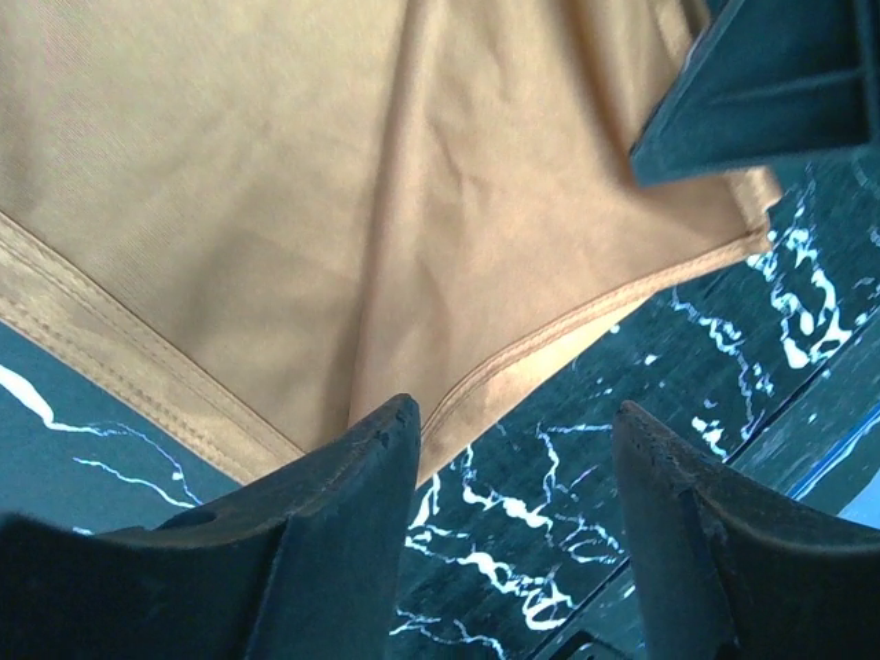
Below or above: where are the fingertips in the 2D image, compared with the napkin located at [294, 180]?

below

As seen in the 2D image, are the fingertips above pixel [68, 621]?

yes

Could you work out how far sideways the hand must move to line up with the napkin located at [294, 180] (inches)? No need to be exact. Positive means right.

-3

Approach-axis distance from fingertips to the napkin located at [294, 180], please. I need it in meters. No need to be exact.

0.08

